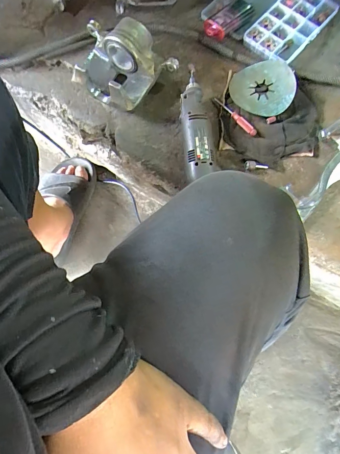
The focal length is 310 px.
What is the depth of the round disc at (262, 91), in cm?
53.1
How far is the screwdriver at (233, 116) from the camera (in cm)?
52.1
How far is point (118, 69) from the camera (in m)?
0.48
